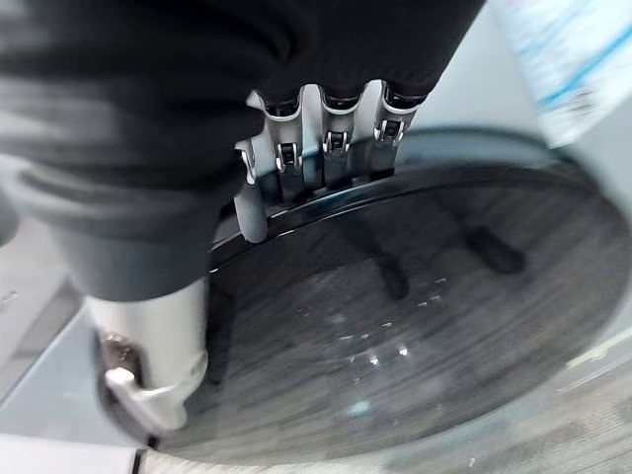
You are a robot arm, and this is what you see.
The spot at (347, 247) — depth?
approximately 13.0 cm

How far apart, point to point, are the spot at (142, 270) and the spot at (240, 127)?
approximately 3.4 cm

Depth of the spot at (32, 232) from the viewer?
approximately 14.2 cm

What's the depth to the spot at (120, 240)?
approximately 5.5 cm

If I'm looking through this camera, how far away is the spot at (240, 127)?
approximately 5.8 cm

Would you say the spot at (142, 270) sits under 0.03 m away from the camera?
nope

